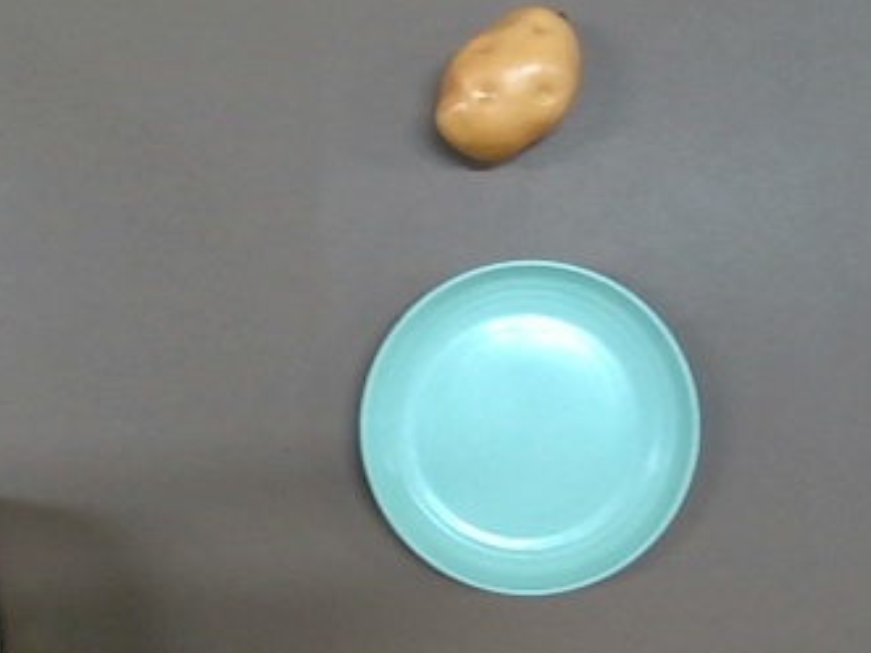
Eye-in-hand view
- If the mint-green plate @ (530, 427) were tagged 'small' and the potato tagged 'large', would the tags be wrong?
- yes
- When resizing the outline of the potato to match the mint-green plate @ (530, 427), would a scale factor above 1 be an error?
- no
